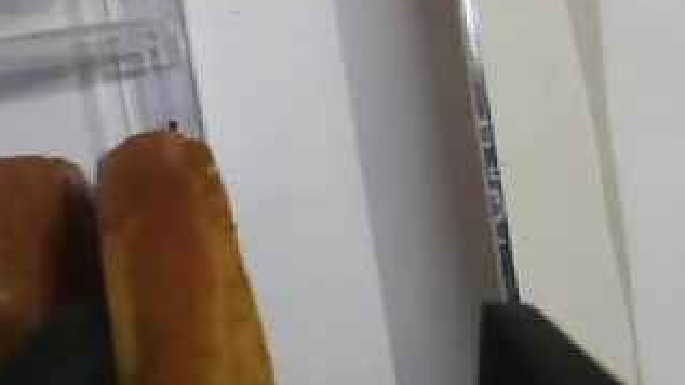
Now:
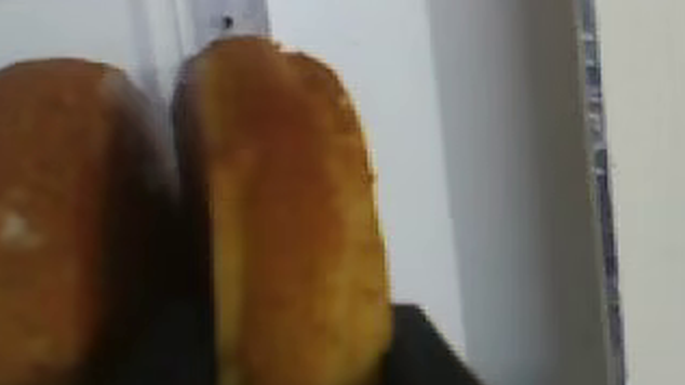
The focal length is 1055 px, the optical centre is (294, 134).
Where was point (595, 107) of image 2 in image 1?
[494, 183]
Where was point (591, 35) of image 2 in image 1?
[486, 121]
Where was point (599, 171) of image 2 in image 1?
[502, 241]
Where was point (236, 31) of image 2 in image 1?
[183, 133]
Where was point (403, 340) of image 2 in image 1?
on the gripper
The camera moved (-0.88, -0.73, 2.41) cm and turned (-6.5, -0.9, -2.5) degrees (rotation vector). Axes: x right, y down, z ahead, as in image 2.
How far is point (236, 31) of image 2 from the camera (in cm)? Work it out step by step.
Match in image 1: (183, 133)
Lens distortion: small
Corrected for the turn = (183, 133) rotated by (6.5, 0.9, 2.5) degrees = (202, 8)
Parallax in x = 202 - 236 = -34 px
Pixels from centre = 202 - 294 = -92 px
Depth = (focal length * move right - pixels from centre * move ahead) / parallax = (1055 * (-0.88) - (-92) * 2.41) / (-34) = (-928.4 - (-221.72)) / (-34) = -706.68 / (-34) = 20.8 cm
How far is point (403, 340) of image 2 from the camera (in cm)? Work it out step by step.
Match in image 1: it moves with the camera, so can't triangulate
Estimated depth ≈ 10.5 cm
